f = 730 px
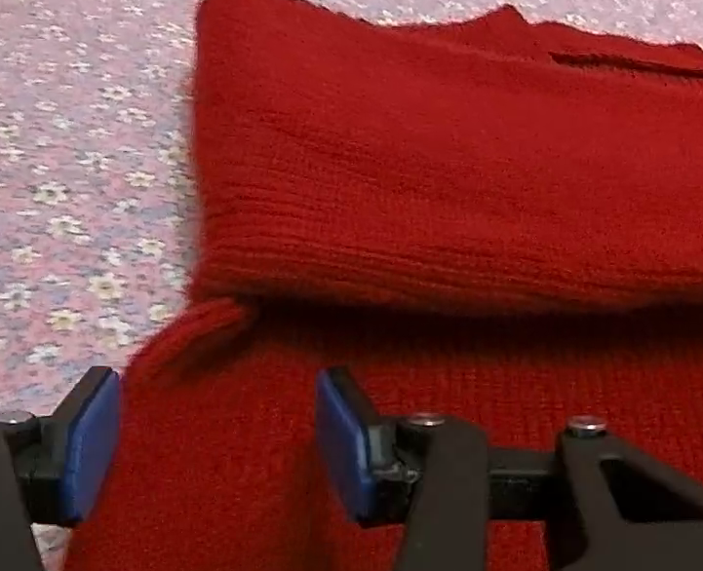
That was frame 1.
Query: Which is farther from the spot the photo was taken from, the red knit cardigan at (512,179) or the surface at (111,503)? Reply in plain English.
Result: The more distant is the red knit cardigan at (512,179).
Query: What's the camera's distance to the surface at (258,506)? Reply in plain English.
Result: 0.164 m or so.
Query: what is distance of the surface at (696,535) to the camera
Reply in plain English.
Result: 0.073 m, roughly.
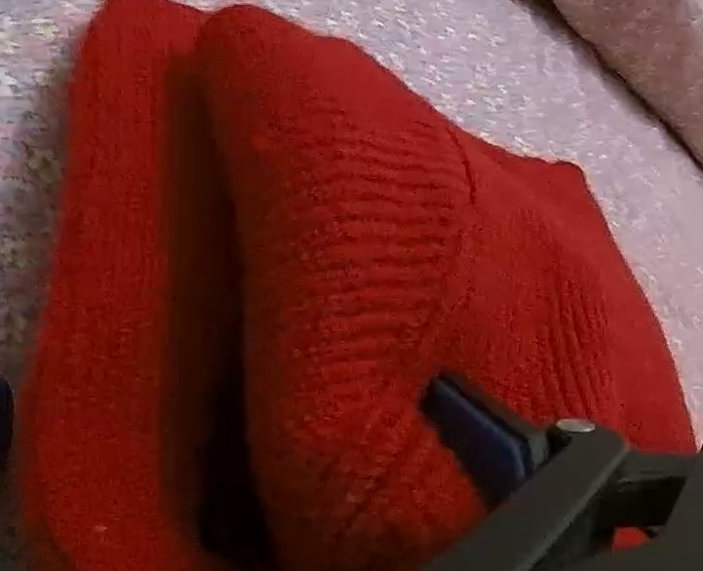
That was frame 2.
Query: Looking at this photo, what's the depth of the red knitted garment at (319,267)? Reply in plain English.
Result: 0.138 m or so.
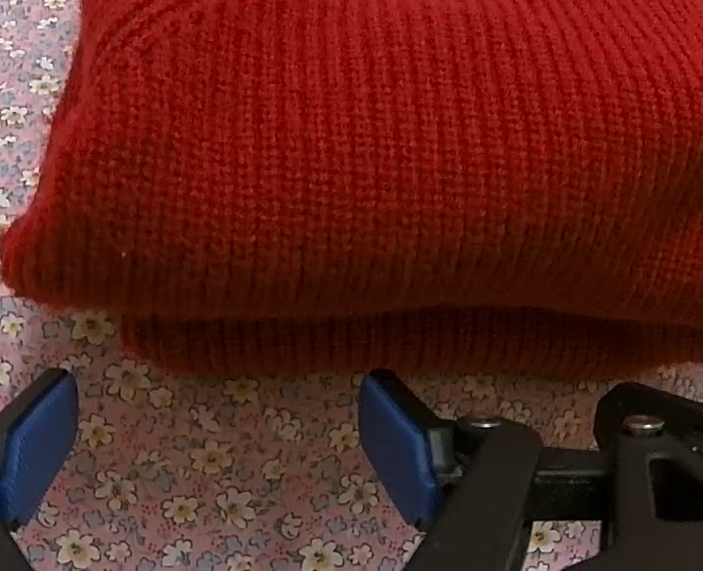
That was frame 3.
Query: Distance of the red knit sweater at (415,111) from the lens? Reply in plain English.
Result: I'd say 0.149 m.
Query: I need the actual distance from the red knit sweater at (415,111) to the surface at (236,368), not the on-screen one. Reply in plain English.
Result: approx 0.079 m
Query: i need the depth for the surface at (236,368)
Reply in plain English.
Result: Looks like 0.184 m.
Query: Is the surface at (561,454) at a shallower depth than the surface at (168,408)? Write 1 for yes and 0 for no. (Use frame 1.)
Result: 1
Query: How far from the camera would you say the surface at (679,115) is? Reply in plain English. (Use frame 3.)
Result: Around 0.157 m.
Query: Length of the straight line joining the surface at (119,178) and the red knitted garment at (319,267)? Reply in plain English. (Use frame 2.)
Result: Just about 0.052 m.
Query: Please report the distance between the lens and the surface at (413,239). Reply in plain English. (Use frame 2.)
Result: Close to 0.147 m.
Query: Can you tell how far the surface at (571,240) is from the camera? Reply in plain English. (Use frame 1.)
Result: 0.208 m.
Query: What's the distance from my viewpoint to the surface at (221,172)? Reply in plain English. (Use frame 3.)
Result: It's 0.138 m away.
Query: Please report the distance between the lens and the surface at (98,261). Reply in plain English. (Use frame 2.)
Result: Estimated at 0.142 m.
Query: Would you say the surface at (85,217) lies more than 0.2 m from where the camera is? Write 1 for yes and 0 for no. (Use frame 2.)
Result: 0
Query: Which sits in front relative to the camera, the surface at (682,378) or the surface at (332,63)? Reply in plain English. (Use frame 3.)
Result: The surface at (332,63) is nearer the lens.
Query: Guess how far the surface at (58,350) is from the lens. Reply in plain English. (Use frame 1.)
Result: Estimated at 0.201 m.
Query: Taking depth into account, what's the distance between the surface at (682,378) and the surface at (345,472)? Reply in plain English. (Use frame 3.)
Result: Roughly 0.119 m.
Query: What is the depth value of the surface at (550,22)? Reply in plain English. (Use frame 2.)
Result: I'd say 0.569 m.
